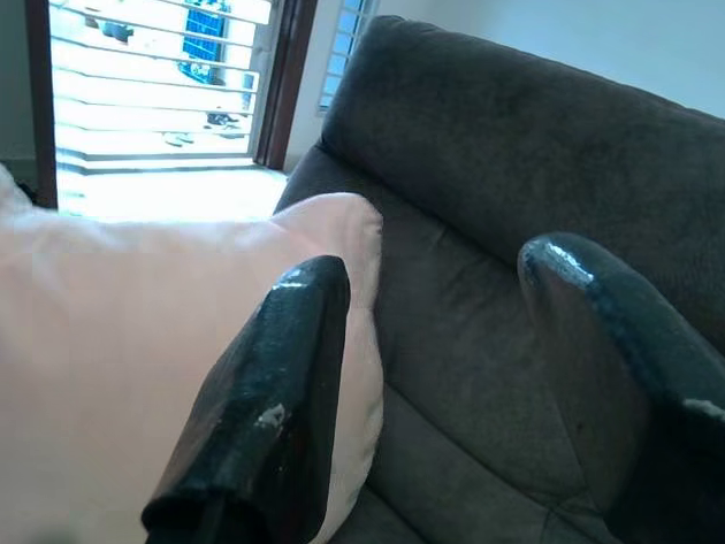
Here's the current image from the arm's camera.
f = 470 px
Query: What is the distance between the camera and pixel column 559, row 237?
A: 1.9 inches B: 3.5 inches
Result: B
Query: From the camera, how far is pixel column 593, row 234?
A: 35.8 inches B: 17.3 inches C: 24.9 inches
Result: B
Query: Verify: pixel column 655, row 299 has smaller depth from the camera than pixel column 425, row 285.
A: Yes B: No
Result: A
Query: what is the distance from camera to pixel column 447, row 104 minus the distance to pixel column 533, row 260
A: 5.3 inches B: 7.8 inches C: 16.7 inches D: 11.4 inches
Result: C
